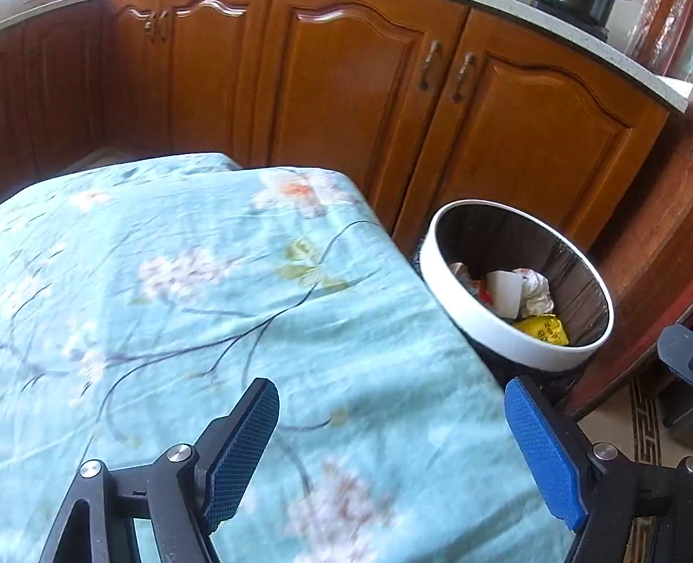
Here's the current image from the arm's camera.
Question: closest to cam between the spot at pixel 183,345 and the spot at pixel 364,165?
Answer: Looking at the spot at pixel 183,345 and the spot at pixel 364,165, the camera sits closer to the spot at pixel 183,345.

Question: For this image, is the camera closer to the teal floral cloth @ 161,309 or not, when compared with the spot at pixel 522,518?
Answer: No.

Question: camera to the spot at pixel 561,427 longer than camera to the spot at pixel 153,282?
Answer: No.

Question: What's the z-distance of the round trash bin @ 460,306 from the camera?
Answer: In camera coordinates, the round trash bin @ 460,306 has a depth of 0.275 m.

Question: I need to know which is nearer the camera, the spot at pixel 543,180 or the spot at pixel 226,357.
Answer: In this photo, of the spot at pixel 543,180 and the spot at pixel 226,357, the one closer to the camera is the spot at pixel 226,357.

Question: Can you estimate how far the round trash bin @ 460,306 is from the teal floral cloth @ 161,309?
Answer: The vector from the teal floral cloth @ 161,309 to the round trash bin @ 460,306 has a length of 0.233 m.

